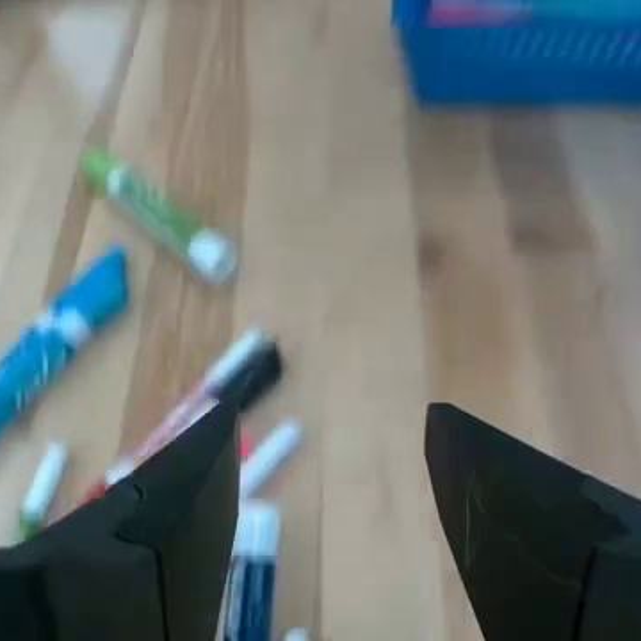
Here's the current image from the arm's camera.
does the gripper's pointing line pass within 3.2 centimeters of the green-and-white marker seen at (198, 243)
no
How far does the hand need to go straight ahead to be even with the green-and-white marker seen at (198, 243)? Use a full sentence.
The forward offset of the green-and-white marker seen at (198, 243) from the gripper's fingertips along the approach axis is 17.8 centimeters.
